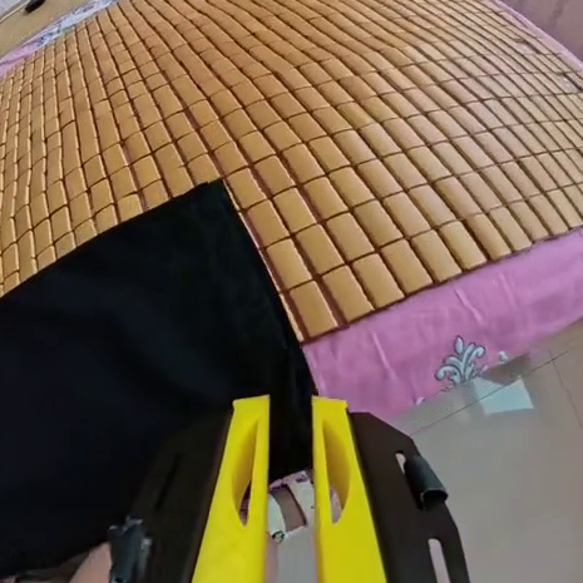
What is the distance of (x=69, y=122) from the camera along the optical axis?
39.2cm

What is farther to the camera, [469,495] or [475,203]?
[469,495]

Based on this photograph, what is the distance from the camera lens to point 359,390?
23.6cm

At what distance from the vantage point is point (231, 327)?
0.23 meters

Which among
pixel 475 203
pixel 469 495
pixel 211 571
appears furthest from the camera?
pixel 469 495

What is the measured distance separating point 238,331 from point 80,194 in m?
0.24

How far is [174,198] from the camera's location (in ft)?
0.95

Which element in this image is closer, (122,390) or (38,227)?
(122,390)

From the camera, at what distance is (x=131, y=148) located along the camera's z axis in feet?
1.11

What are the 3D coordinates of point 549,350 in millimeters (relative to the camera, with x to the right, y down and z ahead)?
(659, 106, 756)

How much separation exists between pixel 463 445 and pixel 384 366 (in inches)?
24.18

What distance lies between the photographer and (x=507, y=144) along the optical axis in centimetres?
29.5

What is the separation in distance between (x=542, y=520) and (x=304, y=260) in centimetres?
85.4

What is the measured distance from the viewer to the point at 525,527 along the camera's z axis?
581 millimetres

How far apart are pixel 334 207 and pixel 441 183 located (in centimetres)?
9.2

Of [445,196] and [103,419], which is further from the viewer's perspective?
[445,196]

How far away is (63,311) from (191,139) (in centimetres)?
19.4

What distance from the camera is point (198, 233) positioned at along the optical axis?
10.60 inches

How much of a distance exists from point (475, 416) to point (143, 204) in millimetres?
766

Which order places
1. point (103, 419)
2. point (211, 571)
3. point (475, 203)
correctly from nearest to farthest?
point (211, 571) < point (103, 419) < point (475, 203)

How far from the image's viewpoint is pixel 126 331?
237mm

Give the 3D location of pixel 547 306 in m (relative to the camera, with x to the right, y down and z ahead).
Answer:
(0.208, -0.001, 0.248)

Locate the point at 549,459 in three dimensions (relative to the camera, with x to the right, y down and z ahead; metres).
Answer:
(0.630, 0.354, 0.641)
